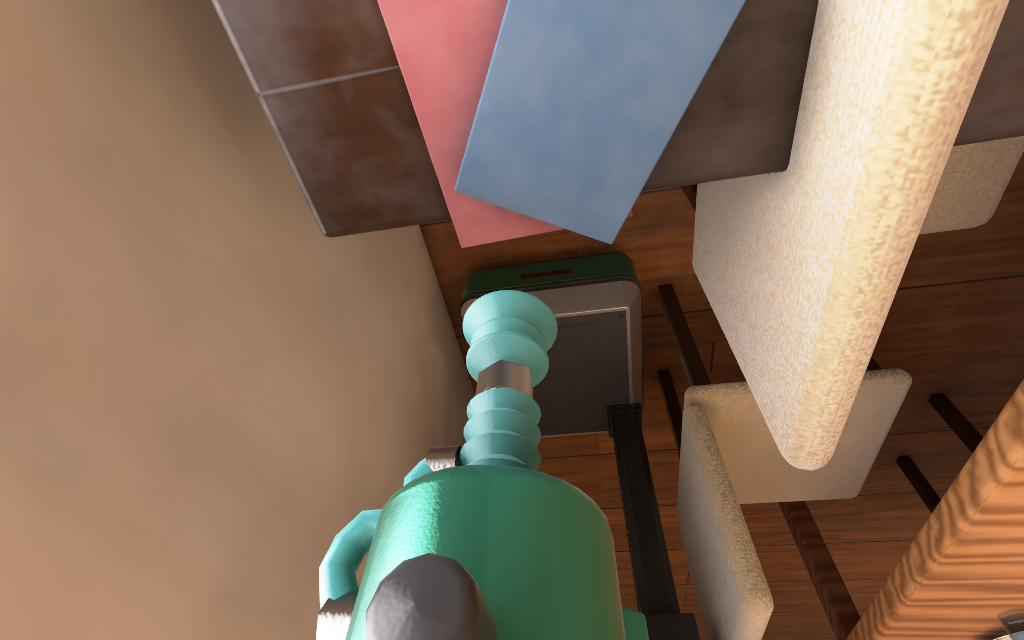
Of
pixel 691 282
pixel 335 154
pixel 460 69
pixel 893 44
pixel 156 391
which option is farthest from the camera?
pixel 691 282

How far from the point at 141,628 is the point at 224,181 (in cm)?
48.3

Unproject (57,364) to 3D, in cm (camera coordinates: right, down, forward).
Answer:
(-36.9, 3.6, 38.4)

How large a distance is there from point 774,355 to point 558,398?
3.037ft

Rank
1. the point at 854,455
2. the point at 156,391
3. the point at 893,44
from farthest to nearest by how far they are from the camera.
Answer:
the point at 854,455 > the point at 156,391 > the point at 893,44

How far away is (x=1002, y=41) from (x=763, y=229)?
0.20 metres

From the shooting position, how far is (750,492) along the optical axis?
1.24 metres

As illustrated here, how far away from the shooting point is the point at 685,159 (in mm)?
414

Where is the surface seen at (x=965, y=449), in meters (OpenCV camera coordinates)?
(1.752, 0.500, 1.828)

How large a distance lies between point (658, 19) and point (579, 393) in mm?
1147

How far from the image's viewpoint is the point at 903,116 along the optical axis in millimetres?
281

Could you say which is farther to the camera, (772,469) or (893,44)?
(772,469)

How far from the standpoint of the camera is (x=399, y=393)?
106.6 cm

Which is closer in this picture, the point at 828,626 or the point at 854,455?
the point at 854,455

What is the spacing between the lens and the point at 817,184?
370 millimetres

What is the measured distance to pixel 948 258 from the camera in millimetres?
1325

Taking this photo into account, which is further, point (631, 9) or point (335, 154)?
point (335, 154)

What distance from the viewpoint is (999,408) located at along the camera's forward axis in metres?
1.68

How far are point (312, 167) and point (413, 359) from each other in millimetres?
781

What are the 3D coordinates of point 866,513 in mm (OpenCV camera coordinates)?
(1598, 872, 2133)

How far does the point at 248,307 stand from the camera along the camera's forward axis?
0.61m

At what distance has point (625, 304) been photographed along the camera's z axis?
3.855ft

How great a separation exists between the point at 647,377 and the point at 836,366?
1292mm
